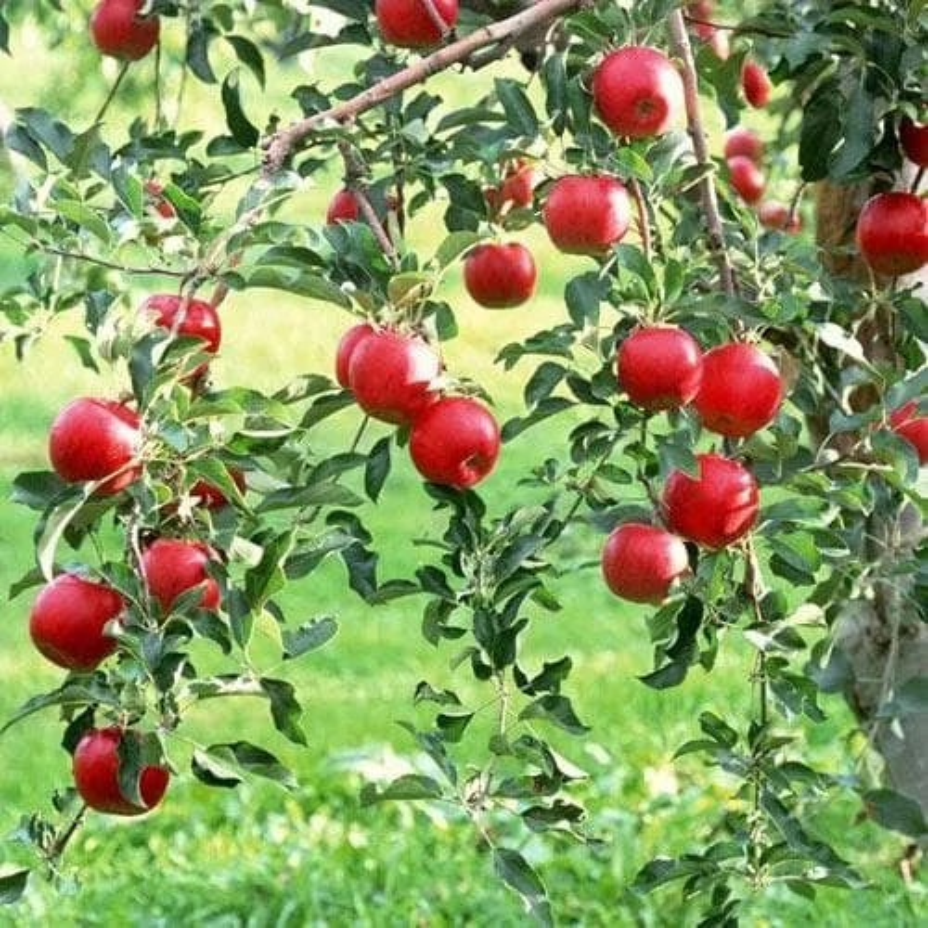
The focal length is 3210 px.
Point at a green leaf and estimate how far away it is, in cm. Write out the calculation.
Pixel: (401, 789)
Endpoints: (360, 795), (440, 786)
Size in pixels = sqrt((440 - 360)^2 + (795 - 786)^2) = 81 px
Real size ≈ 6.6 cm
Distance = focal length * real size / size in pixels = 3210 * 6.6 / 81 = 261.6 cm
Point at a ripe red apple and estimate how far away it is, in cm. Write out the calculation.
Pixel: (711, 502)
Endpoints: (665, 513), (758, 490)
Size in pixels = sqrt((758 - 665)^2 + (513 - 490)^2) = 96 px
Real size ≈ 7.8 cm
Distance = focal length * real size / size in pixels = 3210 * 7.8 / 96 = 260.8 cm
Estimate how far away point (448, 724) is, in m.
2.734
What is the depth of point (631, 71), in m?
2.651
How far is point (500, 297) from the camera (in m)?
3.104
